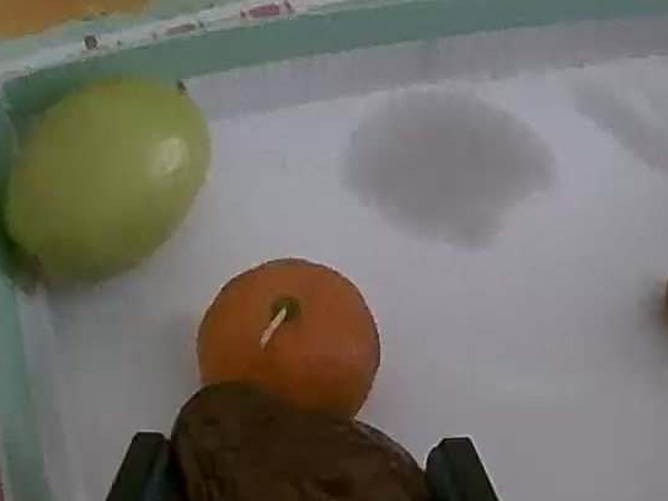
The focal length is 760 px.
Query: How broad is the large green fruit at [105, 175]? In metres, please.
Result: I'd put it at 0.049 metres.
Query: For this image, determine the depth of the large green fruit at [105, 175]. In metres, please.
Result: Close to 0.151 metres.
Query: depth from camera for the white tray at [624, 126]
In metres, please.
Result: Approximately 0.215 metres.
